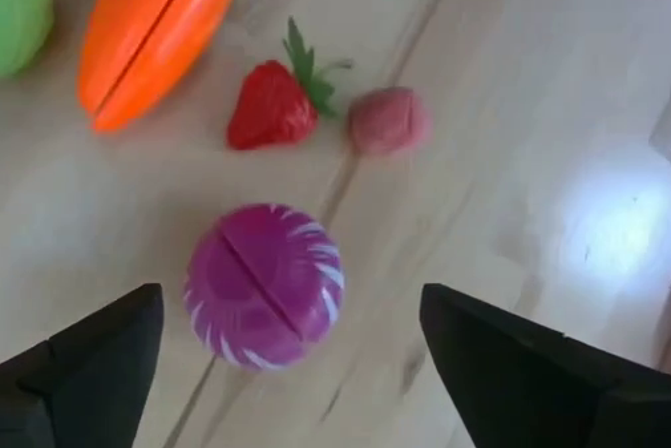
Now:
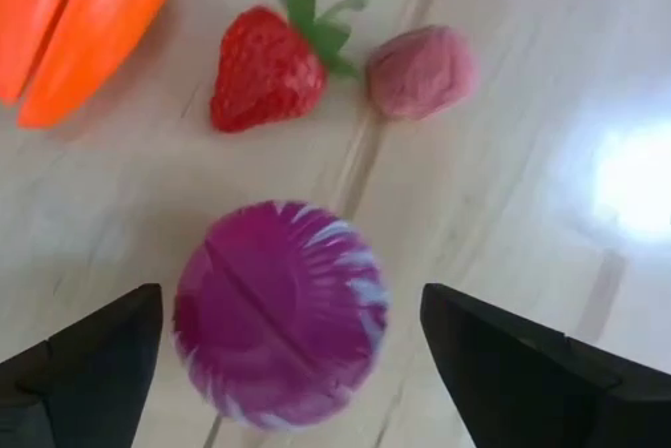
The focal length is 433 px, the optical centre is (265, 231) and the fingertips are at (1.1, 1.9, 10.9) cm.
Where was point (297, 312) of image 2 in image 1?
[278, 283]
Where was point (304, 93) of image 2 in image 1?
[299, 127]
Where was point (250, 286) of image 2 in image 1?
[247, 262]
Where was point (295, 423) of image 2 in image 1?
[270, 362]
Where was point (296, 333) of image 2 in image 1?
[277, 297]
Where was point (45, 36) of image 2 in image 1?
[128, 64]
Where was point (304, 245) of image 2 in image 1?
[287, 236]
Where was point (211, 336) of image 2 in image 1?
[215, 296]
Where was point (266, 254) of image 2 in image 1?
[260, 240]
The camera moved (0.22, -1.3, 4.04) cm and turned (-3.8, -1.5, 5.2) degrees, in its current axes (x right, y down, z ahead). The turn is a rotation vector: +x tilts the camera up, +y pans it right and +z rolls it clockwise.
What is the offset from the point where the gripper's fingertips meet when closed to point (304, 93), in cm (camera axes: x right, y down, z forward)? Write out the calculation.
Same point in image 1: (299, 127)
Lens distortion: small
Without the rotation = (299, 127) rotated by (3.8, 1.5, -5.2) degrees = (300, 93)
Shift in x = 300 - 304 = -4 px, too small to triangulate
Depth ≈ 11.6 cm
Right of the camera = (x - centre x) * depth / focal length = (304 - 265) * 11.6 / 433 = 1.0 cm
Down from the camera = (y - centre y) * depth / focal length = (93 - 231) * 11.6 / 433 = -3.7 cm
Offset = (right, down, depth) - fingertips = (1.0, -3.7, 11.6) - (1.1, 1.9, 10.9) = (-0.1, -5.6, 0.7) cm
Between the fingers? no
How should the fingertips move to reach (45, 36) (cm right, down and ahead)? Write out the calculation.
Same point in image 1: (128, 64)
Lens distortion: small
Without the rotation = (128, 64) rotated by (3.8, 1.5, -5.2) degrees = (121, 45)
Shift in x = 121 - 45 = 76 px
Pixels from centre = 121 - 265 = -144 px
Depth = (focal length * move right - pixels from centre * move ahead) / shift = (433 * 0.22 - (-144) * 4.04) / 76 = (95.26 - (-581.76)) / 76 = 677.02 / 76 = 8.9 cm
Right of the camera = (x - centre x) * depth / focal length = (45 - 265) * 8.9 / 433 = -4.5 cm
Down from the camera = (y - centre y) * depth / focal length = (36 - 231) * 8.9 / 433 = -4.0 cm
Offset = (right, down, depth) - fingertips = (-4.5, -4.0, 8.9) - (1.1, 1.9, 10.9) = (-5.6, -5.9, -2.0) cm
Between the fingers? no
